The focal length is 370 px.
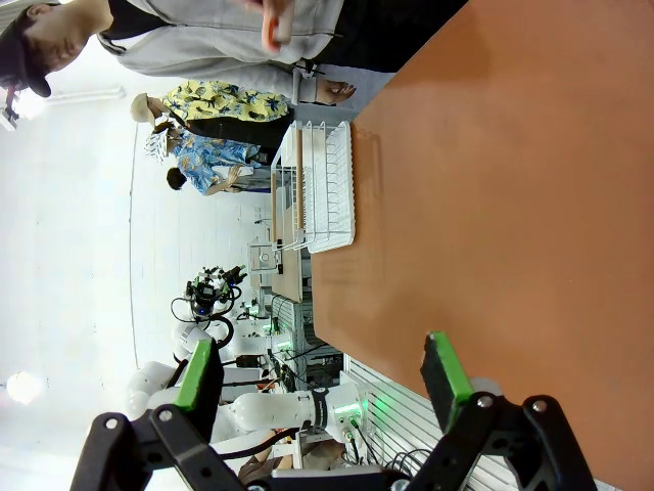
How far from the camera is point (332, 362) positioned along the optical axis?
2.459 m

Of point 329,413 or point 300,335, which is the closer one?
point 329,413

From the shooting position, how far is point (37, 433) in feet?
13.281

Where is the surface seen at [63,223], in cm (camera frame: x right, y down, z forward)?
(-403.8, -44.4, 465.8)

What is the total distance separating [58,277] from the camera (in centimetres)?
458.4

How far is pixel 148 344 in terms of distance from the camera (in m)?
5.273

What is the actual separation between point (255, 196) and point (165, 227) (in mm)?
1596

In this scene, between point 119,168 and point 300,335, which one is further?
point 119,168

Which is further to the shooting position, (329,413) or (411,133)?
(329,413)

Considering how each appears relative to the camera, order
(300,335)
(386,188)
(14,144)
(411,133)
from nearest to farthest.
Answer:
(411,133)
(386,188)
(300,335)
(14,144)

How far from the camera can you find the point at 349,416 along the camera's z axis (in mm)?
1023

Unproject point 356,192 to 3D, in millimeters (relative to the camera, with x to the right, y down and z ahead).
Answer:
(69, -143, 880)

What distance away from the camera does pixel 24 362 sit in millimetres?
4136

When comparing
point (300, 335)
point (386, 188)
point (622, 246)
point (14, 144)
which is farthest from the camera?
point (14, 144)

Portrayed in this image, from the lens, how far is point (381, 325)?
2.465 ft

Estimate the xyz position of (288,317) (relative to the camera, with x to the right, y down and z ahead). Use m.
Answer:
(-0.244, 0.409, 2.299)

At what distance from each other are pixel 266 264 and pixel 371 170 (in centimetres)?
205.0

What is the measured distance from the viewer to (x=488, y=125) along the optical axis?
427 mm

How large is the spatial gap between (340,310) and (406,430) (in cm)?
37.8

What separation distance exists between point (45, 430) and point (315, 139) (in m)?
6.276

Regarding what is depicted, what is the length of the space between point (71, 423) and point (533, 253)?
21.213 feet

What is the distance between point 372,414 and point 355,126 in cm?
74.9

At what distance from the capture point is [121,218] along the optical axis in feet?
16.909
